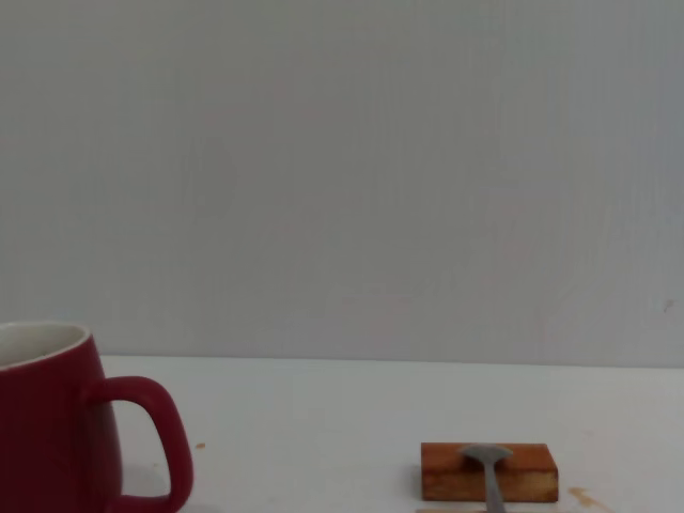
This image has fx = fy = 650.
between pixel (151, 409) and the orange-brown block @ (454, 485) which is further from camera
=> the orange-brown block @ (454, 485)
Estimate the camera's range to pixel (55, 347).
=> 29.4 centimeters
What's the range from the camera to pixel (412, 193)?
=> 46.8 centimeters
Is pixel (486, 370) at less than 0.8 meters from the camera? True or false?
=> true
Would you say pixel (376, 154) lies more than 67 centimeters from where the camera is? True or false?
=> false
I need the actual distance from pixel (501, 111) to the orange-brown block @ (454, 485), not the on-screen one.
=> 25.9 centimeters
